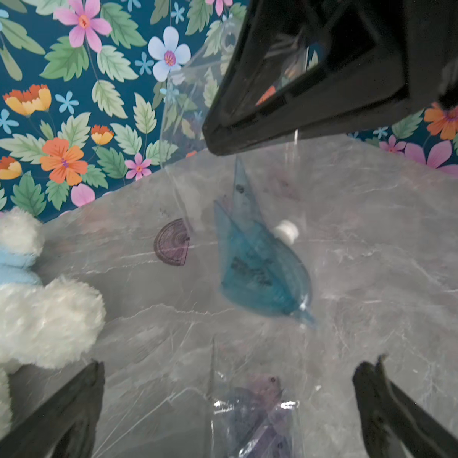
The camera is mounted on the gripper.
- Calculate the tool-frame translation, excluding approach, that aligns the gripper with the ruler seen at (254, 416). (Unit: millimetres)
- right by 20 millimetres / down by 169 millimetres
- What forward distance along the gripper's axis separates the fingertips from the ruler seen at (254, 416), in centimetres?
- 7.9 centimetres
